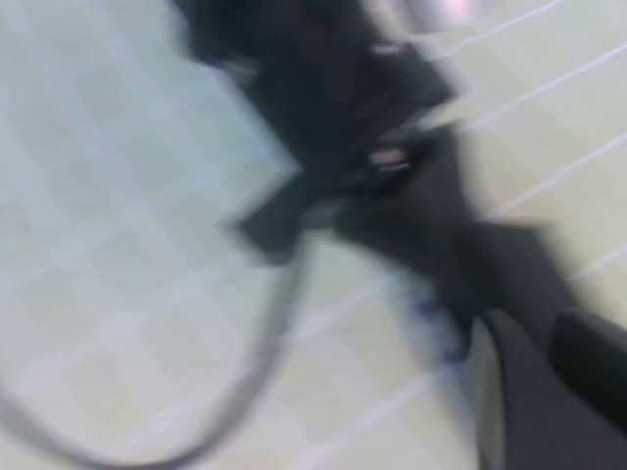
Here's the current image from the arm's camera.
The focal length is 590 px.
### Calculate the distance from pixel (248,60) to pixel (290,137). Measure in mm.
31 mm

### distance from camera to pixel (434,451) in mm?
260 mm

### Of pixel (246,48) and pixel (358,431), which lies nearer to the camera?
Pixel (246,48)

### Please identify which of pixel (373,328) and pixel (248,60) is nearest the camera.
Pixel (248,60)

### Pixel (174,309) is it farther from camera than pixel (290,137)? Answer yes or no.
Yes

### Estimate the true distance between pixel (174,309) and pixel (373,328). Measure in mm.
97 mm

